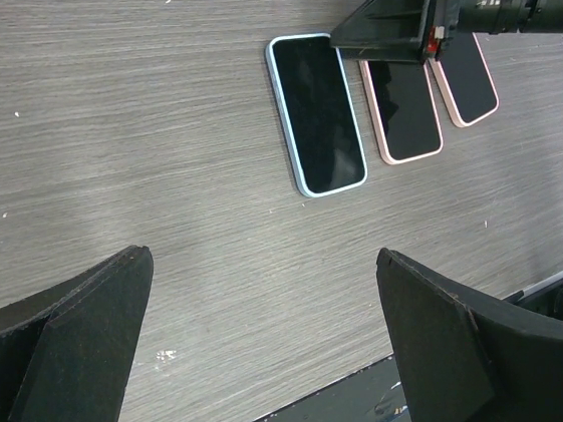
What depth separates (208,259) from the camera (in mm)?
331

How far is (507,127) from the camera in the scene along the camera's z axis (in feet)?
1.657

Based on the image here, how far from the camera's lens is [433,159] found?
0.447m

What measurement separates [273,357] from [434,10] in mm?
323

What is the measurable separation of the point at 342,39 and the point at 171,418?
0.350 meters

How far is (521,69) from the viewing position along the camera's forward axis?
52.4 cm

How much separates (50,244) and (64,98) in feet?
0.357

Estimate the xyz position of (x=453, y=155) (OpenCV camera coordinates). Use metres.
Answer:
(0.200, -0.064, 0.460)

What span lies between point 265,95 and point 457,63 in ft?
0.800

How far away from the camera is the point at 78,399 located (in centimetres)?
9.1

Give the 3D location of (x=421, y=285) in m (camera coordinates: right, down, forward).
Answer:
(0.038, 0.020, 0.107)

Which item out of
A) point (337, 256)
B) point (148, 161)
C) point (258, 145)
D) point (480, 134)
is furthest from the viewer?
point (480, 134)

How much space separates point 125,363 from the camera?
0.120 m

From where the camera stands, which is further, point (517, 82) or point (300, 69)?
point (517, 82)

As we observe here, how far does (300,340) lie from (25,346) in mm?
316

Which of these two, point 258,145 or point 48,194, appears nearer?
point 48,194

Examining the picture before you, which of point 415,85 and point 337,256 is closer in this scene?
point 337,256

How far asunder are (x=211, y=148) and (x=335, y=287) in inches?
6.93

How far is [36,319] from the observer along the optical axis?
77mm

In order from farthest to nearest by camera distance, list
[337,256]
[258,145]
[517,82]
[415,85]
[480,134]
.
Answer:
[517,82], [480,134], [415,85], [337,256], [258,145]

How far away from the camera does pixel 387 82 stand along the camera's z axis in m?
0.408

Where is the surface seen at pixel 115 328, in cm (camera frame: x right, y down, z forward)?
(-4.8, 3.4, 11.2)

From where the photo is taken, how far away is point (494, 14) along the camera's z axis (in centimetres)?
31.5
